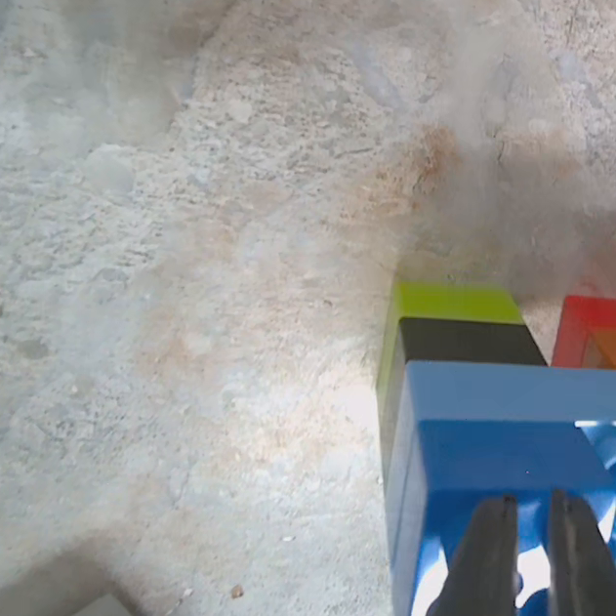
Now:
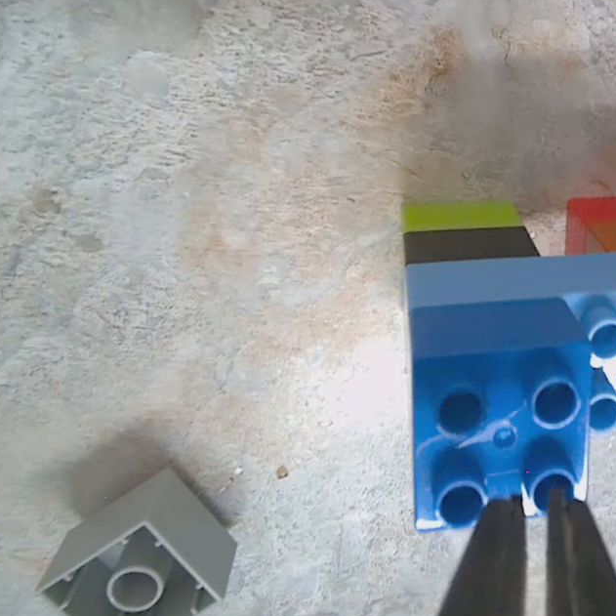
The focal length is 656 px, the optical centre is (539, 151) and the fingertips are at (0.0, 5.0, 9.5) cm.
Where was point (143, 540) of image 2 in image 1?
out of view
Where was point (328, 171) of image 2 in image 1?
[304, 272]
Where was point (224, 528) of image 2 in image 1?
out of view
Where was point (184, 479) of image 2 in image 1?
[127, 604]
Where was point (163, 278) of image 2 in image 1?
[115, 386]
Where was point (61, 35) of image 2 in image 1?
[15, 126]
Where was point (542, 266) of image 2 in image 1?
[547, 378]
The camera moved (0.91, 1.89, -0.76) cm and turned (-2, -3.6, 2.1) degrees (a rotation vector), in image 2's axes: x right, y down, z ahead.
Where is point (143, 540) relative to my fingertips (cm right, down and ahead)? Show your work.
Same point in image 1: out of view, so can't triangulate
Depth by eye ≈ 16.8 cm
Right of the camera ≈ -10.1 cm
Down from the camera ≈ 9.3 cm
Offset = (right, down, depth) − fingertips = (-10.1, 9.3, 16.8) − (0.0, 5.0, 9.5) = (-10.1, 4.3, 7.3) cm
Between the fingers? no
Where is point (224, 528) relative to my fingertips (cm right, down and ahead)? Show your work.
Same point in image 1: out of view, so can't triangulate
Depth by eye ≈ 19.1 cm
Right of the camera ≈ -9.1 cm
Down from the camera ≈ 10.2 cm
Offset = (right, down, depth) − fingertips = (-9.1, 10.2, 19.1) − (0.0, 5.0, 9.5) = (-9.1, 5.2, 9.6) cm
Between the fingers? no
